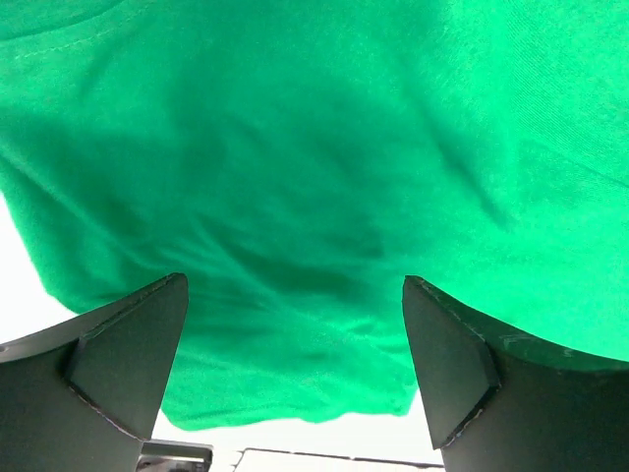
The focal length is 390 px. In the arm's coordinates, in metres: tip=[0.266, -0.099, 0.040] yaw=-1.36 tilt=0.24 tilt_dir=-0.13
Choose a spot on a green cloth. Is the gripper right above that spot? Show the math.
Green cloth: at (300, 154)
Going straight down, the gripper lands at: (290, 239)
Error right in the picture ≈ 0.005 m
Error up in the picture ≈ 0.041 m
Picture right, in the arm's axes = (cos(yaw), sin(yaw)) = (cos(-1.36), sin(-1.36)) = (0.209, -0.978)
Picture up, in the arm's axes = (-sin(yaw), cos(yaw)) = (0.978, 0.209)
Move = error right × picture right + error up × picture up = 0.005 × (0.209, -0.978) + 0.041 × (0.978, 0.209) = (0.041, 0.004) m
Target = tip + move = (0.266, -0.099) + (0.041, 0.004) = (0.307, -0.095) m
Distance to move = √(0.041² + 0.004²) = 0.041 m
Lined up (within 0.02 m)? 0.041 ≥ 0.02, so no
